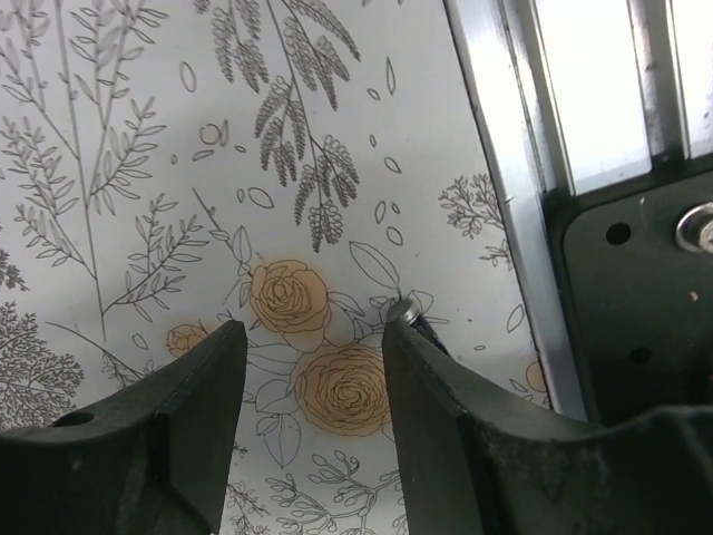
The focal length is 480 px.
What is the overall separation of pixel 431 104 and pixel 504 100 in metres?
0.019

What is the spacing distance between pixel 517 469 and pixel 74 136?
14.9 centimetres

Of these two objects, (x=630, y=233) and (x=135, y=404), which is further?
(x=630, y=233)

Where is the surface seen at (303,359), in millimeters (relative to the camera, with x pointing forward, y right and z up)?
(166, -19, -32)

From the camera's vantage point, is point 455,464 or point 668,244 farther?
point 668,244

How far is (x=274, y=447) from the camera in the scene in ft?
0.593

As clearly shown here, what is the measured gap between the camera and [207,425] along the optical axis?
9.6 centimetres

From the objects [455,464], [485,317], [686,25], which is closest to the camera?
[455,464]

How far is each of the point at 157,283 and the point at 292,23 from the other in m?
0.091

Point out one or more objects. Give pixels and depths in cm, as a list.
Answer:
- metal rail [508, 188]: 14.3 cm

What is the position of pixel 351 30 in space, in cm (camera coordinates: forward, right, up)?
(12.9, -0.2, 6.3)

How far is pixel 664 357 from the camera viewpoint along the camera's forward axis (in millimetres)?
151

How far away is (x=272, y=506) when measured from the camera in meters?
0.192

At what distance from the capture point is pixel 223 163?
142 millimetres

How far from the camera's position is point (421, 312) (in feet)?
0.520

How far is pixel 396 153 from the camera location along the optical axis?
140mm

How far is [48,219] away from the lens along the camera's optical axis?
0.150 metres

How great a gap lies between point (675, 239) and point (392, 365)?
8.5 cm
